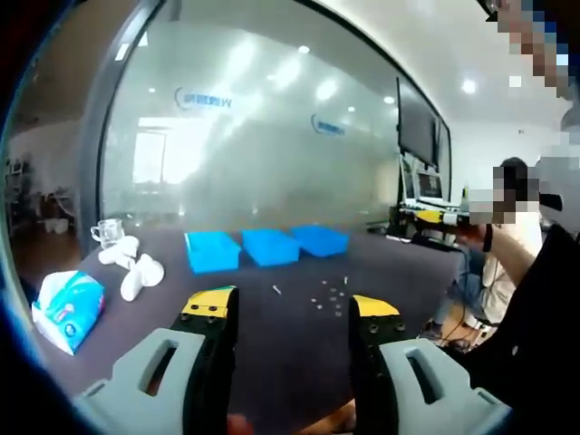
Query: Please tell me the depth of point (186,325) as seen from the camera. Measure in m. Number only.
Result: 0.065
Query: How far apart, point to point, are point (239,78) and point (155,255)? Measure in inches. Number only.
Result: 30.3
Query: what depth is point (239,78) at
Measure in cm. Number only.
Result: 66.7
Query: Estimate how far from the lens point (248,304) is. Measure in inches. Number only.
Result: 12.5
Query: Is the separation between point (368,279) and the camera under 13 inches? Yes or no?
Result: no
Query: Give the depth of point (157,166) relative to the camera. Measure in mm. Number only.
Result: 565
